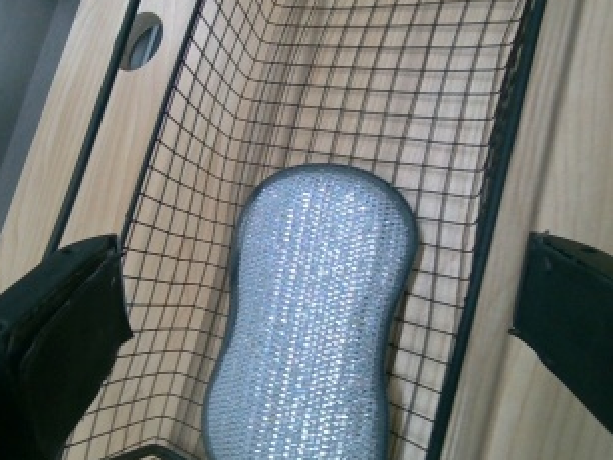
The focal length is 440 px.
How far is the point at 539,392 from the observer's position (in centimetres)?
19.5

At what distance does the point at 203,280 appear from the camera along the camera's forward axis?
0.267 m

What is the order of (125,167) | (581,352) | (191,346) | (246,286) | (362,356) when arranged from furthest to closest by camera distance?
(125,167) → (191,346) → (246,286) → (362,356) → (581,352)

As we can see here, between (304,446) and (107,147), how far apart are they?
9.89 inches

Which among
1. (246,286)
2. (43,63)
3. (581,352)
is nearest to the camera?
(581,352)

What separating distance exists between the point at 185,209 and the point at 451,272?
0.542ft

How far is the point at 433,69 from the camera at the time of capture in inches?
9.33

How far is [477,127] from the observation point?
0.224m

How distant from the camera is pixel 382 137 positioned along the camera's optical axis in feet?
0.792

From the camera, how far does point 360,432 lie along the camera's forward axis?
0.652 ft

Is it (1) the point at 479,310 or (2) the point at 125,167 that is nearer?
(1) the point at 479,310

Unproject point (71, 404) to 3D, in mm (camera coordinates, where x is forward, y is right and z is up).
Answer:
(68, -38, -29)

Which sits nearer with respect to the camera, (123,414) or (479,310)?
(479,310)

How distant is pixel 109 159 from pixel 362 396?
0.804 ft

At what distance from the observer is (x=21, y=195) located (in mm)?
349

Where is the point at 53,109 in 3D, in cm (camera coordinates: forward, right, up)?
(35.5, -21.7, 10.3)

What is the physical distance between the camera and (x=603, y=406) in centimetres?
7.6

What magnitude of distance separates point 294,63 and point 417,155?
0.325ft

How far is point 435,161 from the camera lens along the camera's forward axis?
0.229 metres

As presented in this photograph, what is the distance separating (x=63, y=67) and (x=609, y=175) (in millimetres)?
397

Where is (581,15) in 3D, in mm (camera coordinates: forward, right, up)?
(216, 130, 102)

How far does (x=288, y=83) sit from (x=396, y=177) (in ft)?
0.304

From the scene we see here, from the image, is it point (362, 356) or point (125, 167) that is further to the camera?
point (125, 167)
